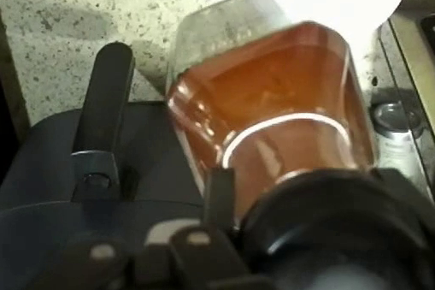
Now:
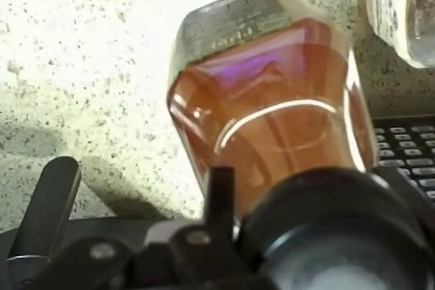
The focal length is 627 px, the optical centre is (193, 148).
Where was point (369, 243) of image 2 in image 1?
moved
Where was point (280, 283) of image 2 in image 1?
moved
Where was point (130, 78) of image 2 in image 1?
out of view
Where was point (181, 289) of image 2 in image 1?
on the gripper
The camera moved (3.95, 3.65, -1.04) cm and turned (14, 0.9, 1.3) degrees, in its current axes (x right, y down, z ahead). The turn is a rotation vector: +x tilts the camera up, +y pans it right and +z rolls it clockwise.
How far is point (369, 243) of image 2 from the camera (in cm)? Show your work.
Match in image 1: it moved, so can't triangulate
Estimated depth ~ 12.8 cm
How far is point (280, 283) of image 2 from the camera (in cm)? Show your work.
Match in image 1: it moved, so can't triangulate
Estimated depth ~ 13.0 cm
